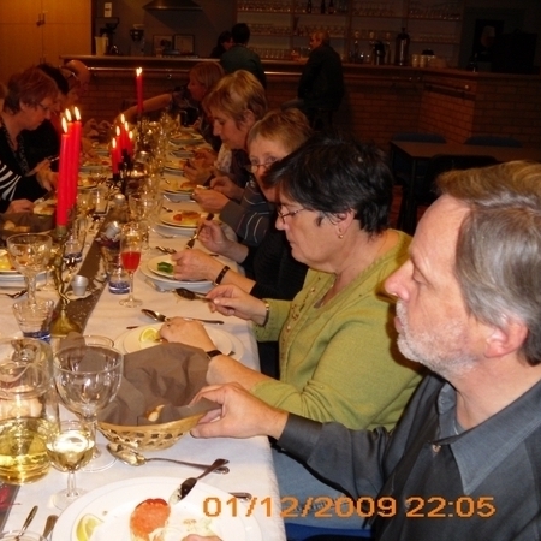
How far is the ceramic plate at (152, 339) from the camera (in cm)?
150.1
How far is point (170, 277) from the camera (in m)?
1.954
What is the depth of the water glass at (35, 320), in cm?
160.5
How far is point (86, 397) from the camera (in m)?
1.065
